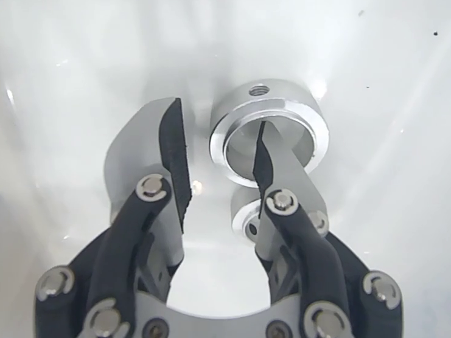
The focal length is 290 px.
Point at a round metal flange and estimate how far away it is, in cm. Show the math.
Pixel: (282, 103)
Endpoints: (209, 146), (322, 115)
Span in pixels = sqrt((322 - 209)^2 + (146 - 115)^2) = 117 px
Actual span ≈ 4.7 cm
Depth = focal length * actual span / span in pixels = 290 * 4.7 / 117 = 11.6 cm
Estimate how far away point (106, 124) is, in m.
0.129
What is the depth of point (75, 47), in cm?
10.8
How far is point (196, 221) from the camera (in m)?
0.170
